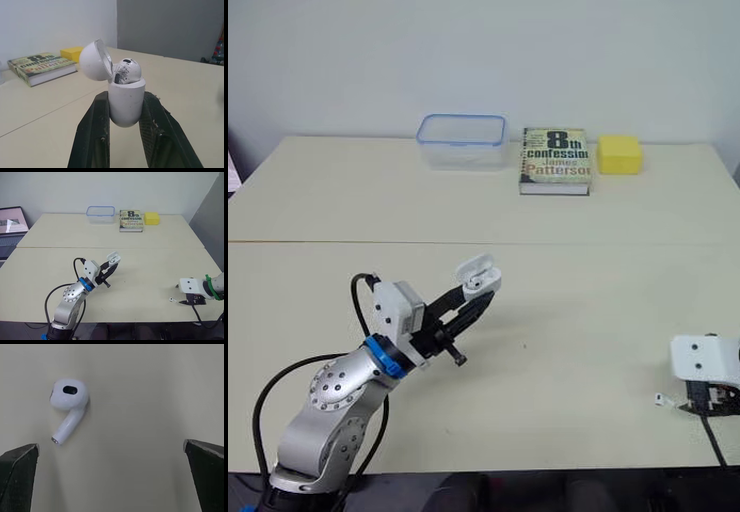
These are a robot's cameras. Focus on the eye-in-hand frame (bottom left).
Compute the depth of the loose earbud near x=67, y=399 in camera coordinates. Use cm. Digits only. 11.8
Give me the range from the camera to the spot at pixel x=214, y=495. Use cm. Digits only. 8.2
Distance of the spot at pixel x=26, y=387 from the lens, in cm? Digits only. 11.9
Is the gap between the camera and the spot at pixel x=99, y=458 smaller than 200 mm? yes
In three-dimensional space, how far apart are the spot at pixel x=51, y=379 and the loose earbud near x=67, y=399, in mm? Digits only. 13
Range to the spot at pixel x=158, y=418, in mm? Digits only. 132
